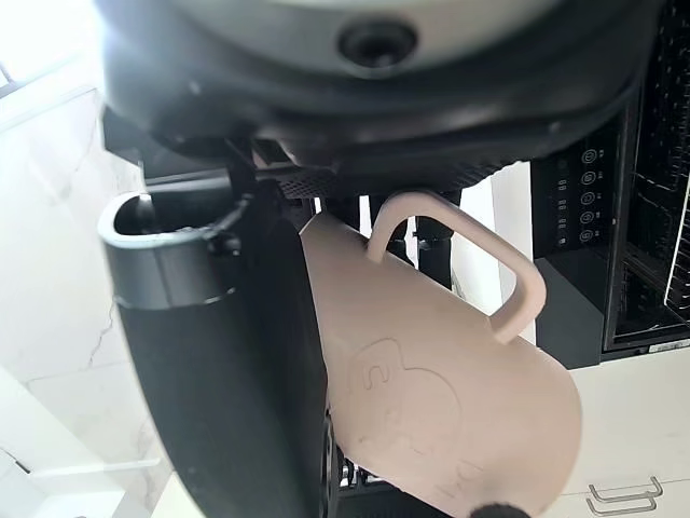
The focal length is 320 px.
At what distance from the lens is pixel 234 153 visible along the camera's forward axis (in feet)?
0.179

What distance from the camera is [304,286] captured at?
0.252ft

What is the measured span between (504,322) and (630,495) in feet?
2.800

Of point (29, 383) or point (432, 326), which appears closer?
point (432, 326)

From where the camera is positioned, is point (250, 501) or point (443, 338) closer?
point (250, 501)

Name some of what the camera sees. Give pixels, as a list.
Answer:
- loop handle (507, 281)

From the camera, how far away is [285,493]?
0.067m

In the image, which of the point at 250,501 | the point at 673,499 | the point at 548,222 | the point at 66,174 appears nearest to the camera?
the point at 250,501

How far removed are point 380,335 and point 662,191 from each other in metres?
0.452

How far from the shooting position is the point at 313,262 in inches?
3.86

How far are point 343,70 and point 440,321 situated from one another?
2.81 inches

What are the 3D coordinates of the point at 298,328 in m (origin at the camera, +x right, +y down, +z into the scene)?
(-0.010, 0.013, 0.071)

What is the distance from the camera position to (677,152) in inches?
13.32

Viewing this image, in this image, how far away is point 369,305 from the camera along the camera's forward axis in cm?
9.3

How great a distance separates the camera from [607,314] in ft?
1.442

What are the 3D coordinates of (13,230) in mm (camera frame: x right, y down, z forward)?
(-984, -118, 955)

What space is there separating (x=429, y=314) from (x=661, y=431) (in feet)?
2.400

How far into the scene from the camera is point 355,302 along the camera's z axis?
3.66 inches
